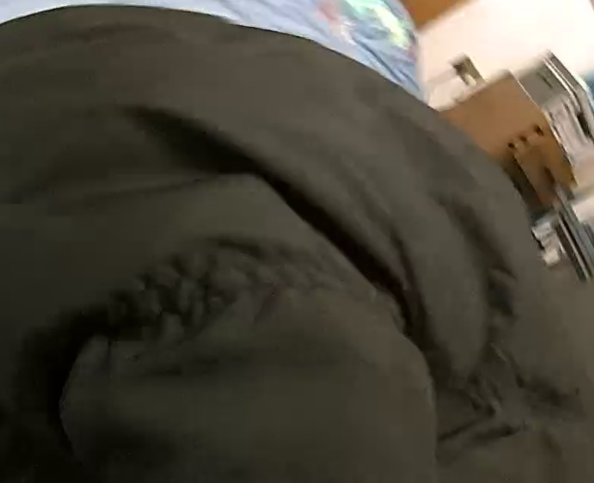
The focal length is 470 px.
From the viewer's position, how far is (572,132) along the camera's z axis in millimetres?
1816

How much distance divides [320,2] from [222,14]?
55.0 centimetres

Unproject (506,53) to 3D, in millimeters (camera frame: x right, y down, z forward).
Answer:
(889, -863, 1808)

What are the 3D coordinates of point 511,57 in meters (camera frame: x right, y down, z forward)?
(0.921, -0.854, 1.821)

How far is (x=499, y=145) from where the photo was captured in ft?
5.76

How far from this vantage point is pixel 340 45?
0.94 m

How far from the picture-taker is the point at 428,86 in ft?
6.36

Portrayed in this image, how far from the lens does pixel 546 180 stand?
71.29 inches

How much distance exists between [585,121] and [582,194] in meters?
0.40

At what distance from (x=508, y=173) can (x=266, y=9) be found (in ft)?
4.75

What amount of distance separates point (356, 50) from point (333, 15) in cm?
10.5

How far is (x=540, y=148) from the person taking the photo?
1.68 meters

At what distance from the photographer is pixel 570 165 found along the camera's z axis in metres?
1.81

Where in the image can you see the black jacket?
(241,241)

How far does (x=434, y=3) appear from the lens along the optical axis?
157.3cm
